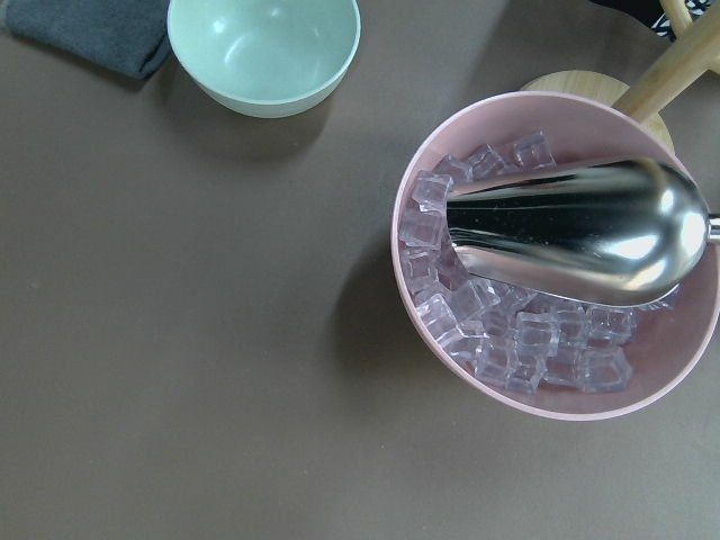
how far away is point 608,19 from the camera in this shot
466 mm
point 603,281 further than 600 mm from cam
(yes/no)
no
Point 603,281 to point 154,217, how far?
305 mm
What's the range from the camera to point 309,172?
402 mm
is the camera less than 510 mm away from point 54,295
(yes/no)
yes
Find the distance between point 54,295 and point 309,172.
201 mm
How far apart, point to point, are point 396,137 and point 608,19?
233 mm
